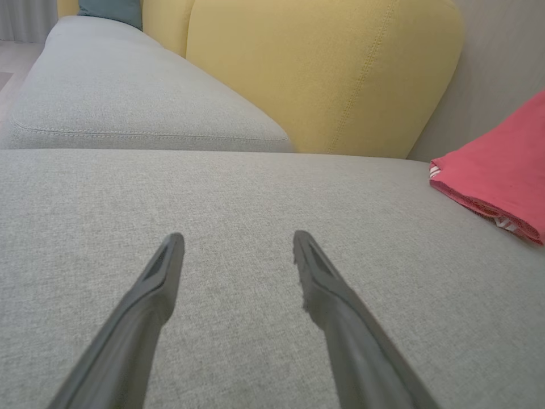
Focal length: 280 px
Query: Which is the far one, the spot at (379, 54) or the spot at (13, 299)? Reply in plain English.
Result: It's the spot at (379, 54).
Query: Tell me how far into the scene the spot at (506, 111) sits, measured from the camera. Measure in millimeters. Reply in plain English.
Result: Roughly 630 mm from the viewpoint.
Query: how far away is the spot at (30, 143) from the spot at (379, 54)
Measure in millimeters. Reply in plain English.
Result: Looks like 619 mm.
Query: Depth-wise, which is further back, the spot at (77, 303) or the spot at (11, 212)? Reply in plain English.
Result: The spot at (11, 212), by depth.
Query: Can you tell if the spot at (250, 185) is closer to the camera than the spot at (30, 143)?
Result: yep
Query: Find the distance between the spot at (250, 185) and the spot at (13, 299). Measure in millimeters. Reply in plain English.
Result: approx 203 mm
